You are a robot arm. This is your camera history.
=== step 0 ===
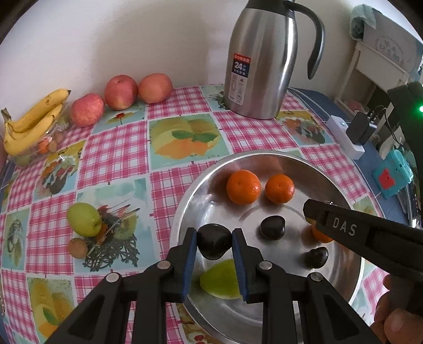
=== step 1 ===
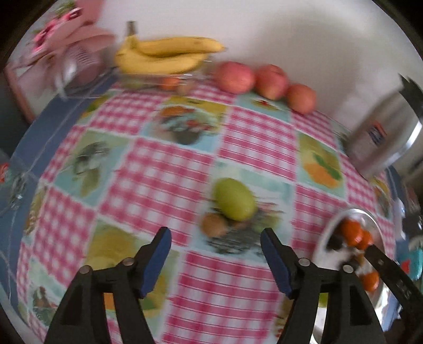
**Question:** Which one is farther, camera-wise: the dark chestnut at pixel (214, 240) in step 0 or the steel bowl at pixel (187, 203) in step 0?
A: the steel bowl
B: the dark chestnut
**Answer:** A

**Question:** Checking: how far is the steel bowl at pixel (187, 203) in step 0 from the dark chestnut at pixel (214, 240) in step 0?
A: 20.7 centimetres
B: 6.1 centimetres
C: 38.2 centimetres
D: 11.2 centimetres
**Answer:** B

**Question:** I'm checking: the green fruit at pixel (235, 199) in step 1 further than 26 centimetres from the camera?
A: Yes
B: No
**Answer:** B

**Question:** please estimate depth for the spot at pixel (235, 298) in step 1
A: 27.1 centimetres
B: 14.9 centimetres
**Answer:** B

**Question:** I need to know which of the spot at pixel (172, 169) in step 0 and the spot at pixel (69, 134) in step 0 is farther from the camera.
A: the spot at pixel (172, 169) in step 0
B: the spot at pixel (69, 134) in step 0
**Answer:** B

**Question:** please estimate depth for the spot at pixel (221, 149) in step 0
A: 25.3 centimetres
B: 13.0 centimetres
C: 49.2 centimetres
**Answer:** A

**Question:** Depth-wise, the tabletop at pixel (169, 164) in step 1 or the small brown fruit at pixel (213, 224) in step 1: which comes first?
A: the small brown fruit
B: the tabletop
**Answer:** A

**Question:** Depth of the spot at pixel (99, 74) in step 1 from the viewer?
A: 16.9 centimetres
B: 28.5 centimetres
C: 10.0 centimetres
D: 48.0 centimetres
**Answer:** B

